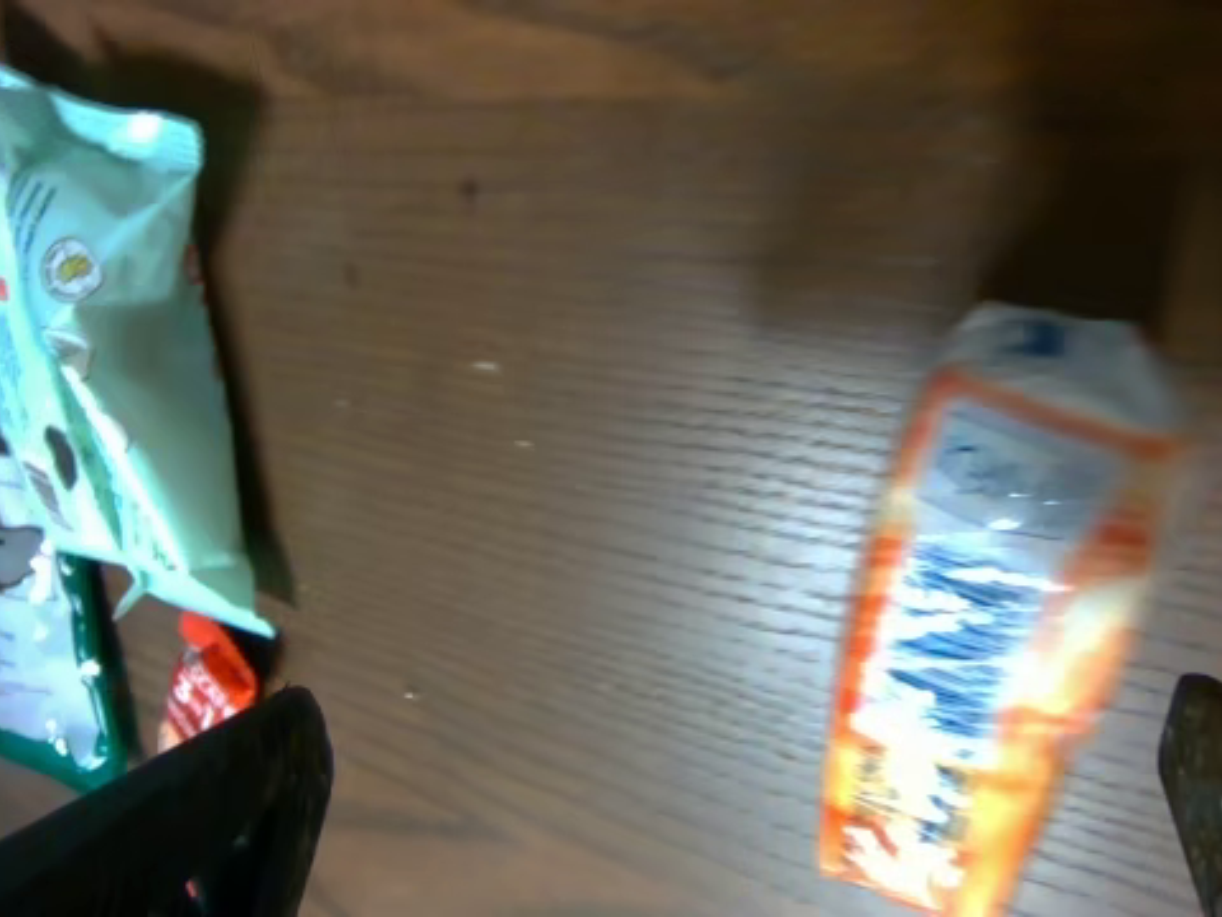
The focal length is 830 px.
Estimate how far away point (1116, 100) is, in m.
0.116
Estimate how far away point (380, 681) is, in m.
0.216
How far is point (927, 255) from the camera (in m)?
0.132
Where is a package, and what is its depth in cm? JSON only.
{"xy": [1006, 571], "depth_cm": 8.6}
